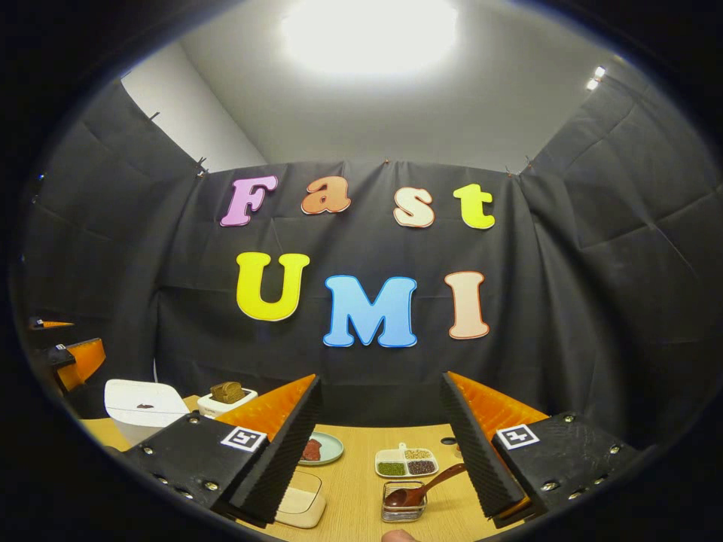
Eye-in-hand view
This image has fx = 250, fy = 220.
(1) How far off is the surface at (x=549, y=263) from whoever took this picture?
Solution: 77cm
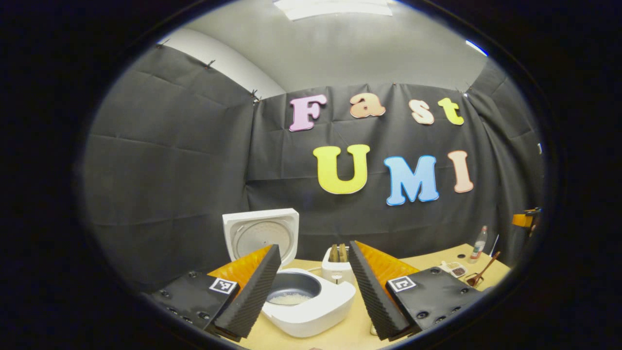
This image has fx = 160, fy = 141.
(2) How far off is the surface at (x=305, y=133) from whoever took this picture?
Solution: 104cm
